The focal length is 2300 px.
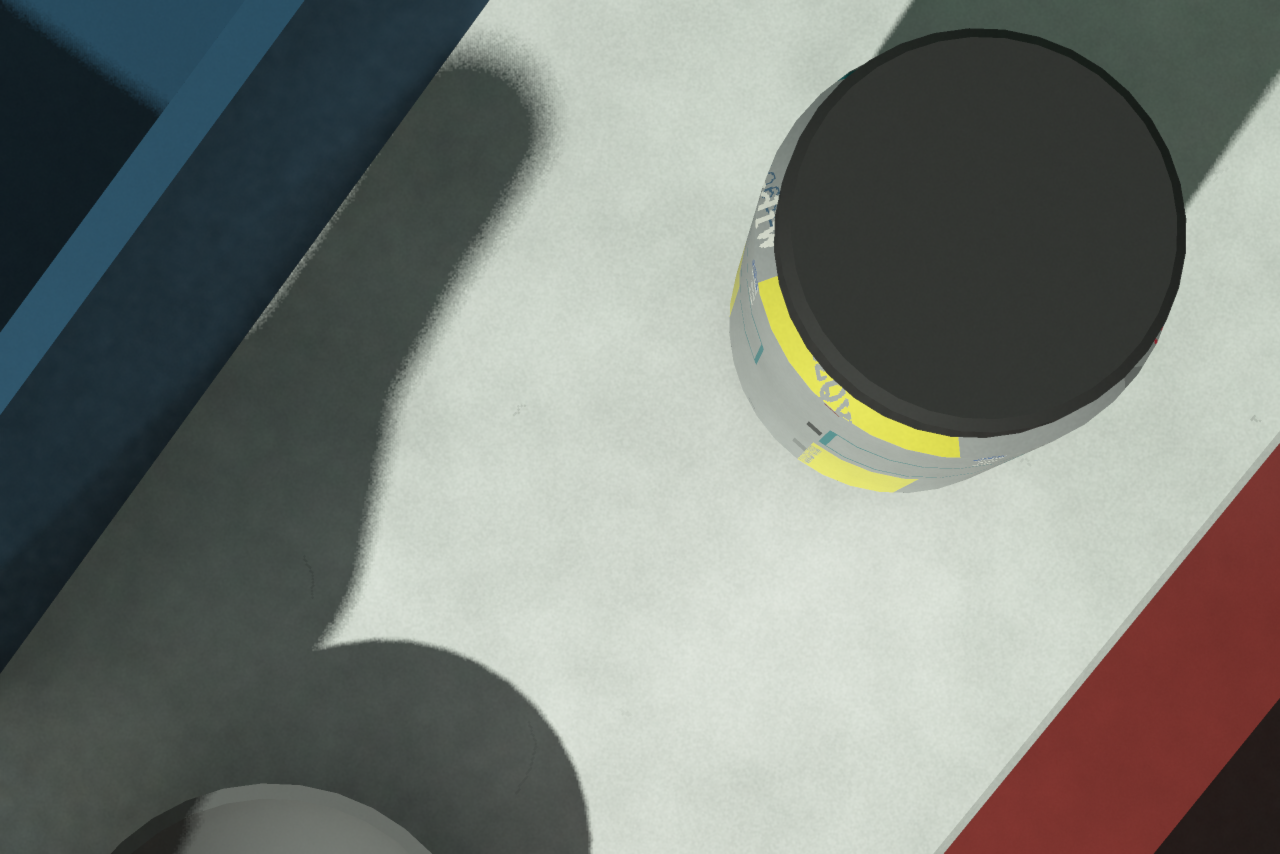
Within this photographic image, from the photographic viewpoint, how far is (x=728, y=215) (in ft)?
1.653

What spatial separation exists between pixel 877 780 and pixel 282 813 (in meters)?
0.126

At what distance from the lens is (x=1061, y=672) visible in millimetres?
495

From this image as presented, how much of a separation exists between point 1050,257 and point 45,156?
236mm

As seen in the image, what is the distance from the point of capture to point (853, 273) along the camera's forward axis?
37.5cm

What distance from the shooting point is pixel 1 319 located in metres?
0.498

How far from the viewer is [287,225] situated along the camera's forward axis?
1.549 ft

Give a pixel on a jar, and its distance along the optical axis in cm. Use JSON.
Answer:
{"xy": [955, 260], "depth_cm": 37.5}

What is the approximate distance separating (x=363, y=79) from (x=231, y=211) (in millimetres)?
44

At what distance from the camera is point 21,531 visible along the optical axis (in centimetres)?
43.7

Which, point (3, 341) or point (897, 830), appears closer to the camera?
point (3, 341)

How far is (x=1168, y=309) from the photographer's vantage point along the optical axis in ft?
1.234

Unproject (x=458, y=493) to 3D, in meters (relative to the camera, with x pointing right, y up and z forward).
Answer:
(-0.039, -0.014, 0.498)

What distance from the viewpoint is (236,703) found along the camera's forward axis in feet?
1.621

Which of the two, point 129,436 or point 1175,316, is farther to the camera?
point 1175,316

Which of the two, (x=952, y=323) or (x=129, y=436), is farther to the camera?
(x=129, y=436)

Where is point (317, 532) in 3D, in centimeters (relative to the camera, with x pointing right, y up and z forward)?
(-7.0, -2.3, 49.7)

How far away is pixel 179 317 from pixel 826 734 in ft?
0.538
